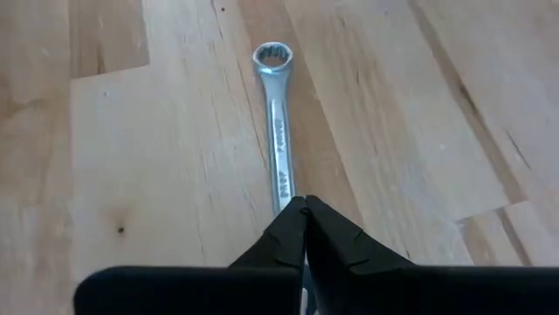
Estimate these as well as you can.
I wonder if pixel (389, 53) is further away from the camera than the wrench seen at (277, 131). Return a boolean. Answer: true
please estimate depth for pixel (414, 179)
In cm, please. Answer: 14.3 cm
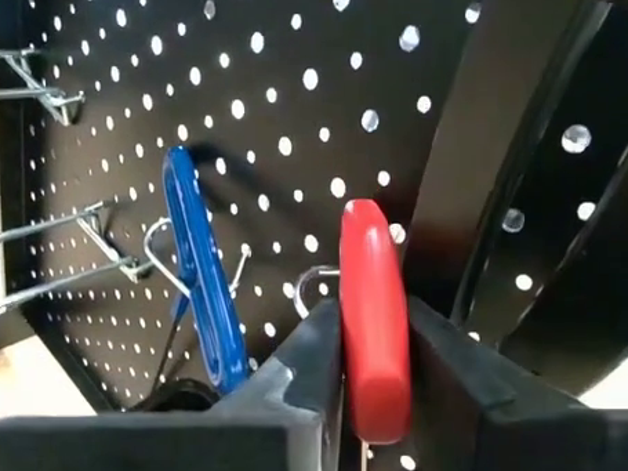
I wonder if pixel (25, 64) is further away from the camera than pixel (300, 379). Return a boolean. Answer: true
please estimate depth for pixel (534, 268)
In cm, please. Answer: 11.3 cm
